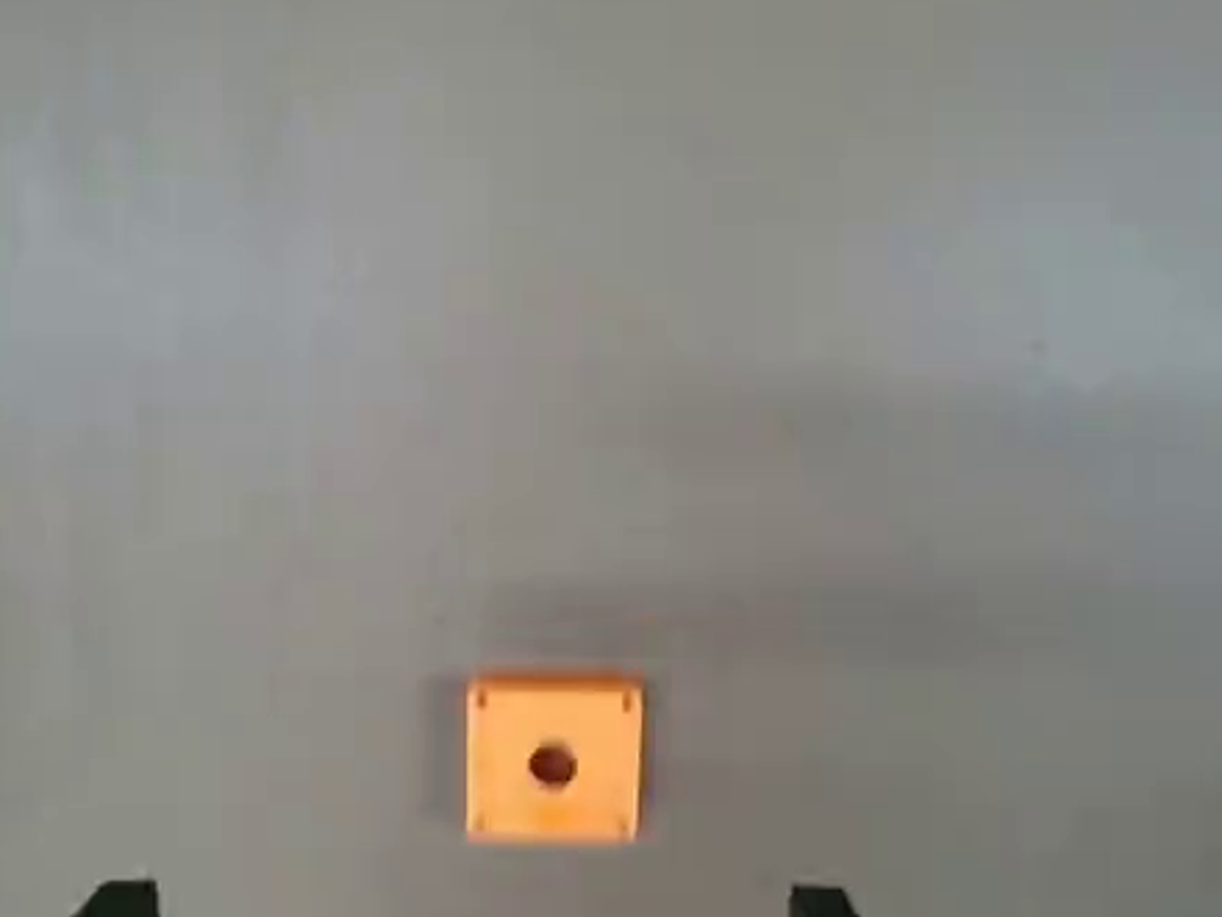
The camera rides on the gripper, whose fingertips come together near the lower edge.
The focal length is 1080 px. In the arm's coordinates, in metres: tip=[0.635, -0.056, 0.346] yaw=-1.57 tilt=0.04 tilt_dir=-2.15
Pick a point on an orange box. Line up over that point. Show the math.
Orange box: at (554, 743)
Going straight down, the gripper lands at: (505, 548)
Offset right in the picture ≈ 0.021 m
Offset up in the picture ≈ -0.085 m
Picture right, in the arm's axes = (cos(yaw), sin(yaw)) = (cos(-1.57), sin(-1.57)) = (0.001, -1.000)
Picture up, in the arm's axes = (-sin(yaw), cos(yaw)) = (1.000, 0.001)
Move = offset right × picture right + offset up × picture up = 0.021 × (0.001, -1.000) + (-0.085) × (1.000, 0.001) = (-0.085, -0.021) m
Goal = tip + move = (0.635, -0.056) + (-0.085, -0.021) = (0.550, -0.077) m
Distance to move = √((-0.085)² + (-0.021)²) = 0.088 m
Lined up already (within 0.02 m)? 0.088 ≥ 0.02, so no
